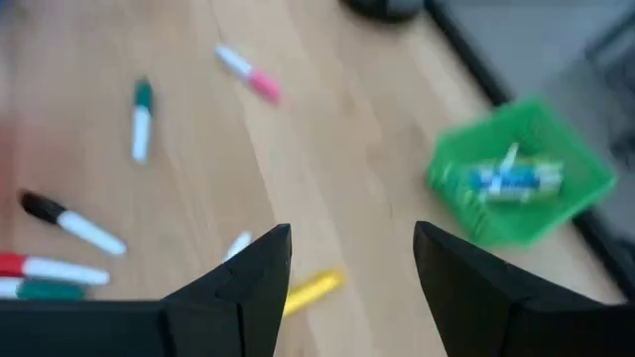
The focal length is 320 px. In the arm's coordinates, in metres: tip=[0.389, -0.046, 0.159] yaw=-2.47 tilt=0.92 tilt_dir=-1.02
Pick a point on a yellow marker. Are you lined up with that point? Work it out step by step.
Yellow marker: pixel (308, 293)
Spot straight below the gripper: (299, 312)
Error right in the picture: about 0.005 m
Error up in the picture: about 0.013 m
Picture right, in the arm's axes = (cos(yaw), sin(yaw)) = (cos(-2.47), sin(-2.47)) = (-0.783, -0.622)
Picture up, in the arm's axes = (-sin(yaw), cos(yaw)) = (0.622, -0.783)
Move = error right * picture right + error up * picture up = 0.005 * (-0.783, -0.622) + 0.013 * (0.622, -0.783) = (0.004, -0.013) m
New position = tip + move = (0.389, -0.046) + (0.004, -0.013) = (0.393, -0.059) m
Length of the move = sqrt(0.004^2 + (-0.013)^2) = 0.014 m
Lined up (within 0.02 m)? 0.014 < 0.02, so yes
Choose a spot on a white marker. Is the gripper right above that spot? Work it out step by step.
White marker: pixel (41, 207)
Spot straight below the gripper: (299, 312)
Error right in the picture: about -0.197 m
Error up in the picture: about 0.063 m
Picture right, in the arm's axes = (cos(yaw), sin(yaw)) = (cos(-2.47), sin(-2.47)) = (-0.783, -0.622)
Picture up, in the arm's axes = (-sin(yaw), cos(yaw)) = (0.622, -0.783)
Move = error right * picture right + error up * picture up = -0.197 * (-0.783, -0.622) + 0.063 * (0.622, -0.783) = (0.193, 0.073) m
New position = tip + move = (0.389, -0.046) + (0.193, 0.073) = (0.582, 0.027) m
Length of the move = sqrt(0.193^2 + 0.073^2) = 0.206 m
Lined up (within 0.02 m)? 0.206 >= 0.02, so no
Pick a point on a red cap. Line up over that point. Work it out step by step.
Red cap: pixel (12, 261)
Spot straight below the gripper: (299, 312)
Error right in the picture: about -0.198 m
Error up in the picture: about 0.024 m
Picture right, in the arm's axes = (cos(yaw), sin(yaw)) = (cos(-2.47), sin(-2.47)) = (-0.783, -0.622)
Picture up, in the arm's axes = (-sin(yaw), cos(yaw)) = (0.622, -0.783)
Move = error right * picture right + error up * picture up = -0.198 * (-0.783, -0.622) + 0.024 * (0.622, -0.783) = (0.170, 0.104) m
New position = tip + move = (0.389, -0.046) + (0.170, 0.104) = (0.559, 0.058) m
Length of the move = sqrt(0.170^2 + 0.104^2) = 0.199 m
Lined up before moving (within 0.02 m)? 0.199 >= 0.02, so no
